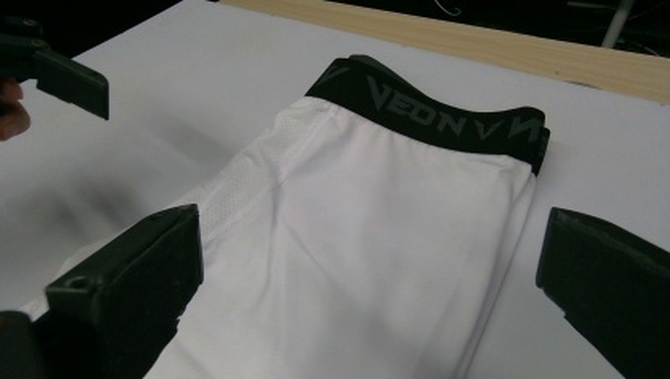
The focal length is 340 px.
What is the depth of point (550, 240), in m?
0.08
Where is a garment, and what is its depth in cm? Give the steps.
Pixel: (364, 210)
Endpoints: (186, 196), (499, 286)
Span in pixels = √((499 − 186)² + (286 − 196)²) = 326 px
Actual span ≈ 19.5 cm
Distance = focal length × actual span / span in pixels = 340 × 19.5 / 326 = 20.3 cm
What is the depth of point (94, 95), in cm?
18.7
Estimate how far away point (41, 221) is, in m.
0.25
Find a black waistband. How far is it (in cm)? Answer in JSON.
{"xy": [356, 84], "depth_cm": 22.4}
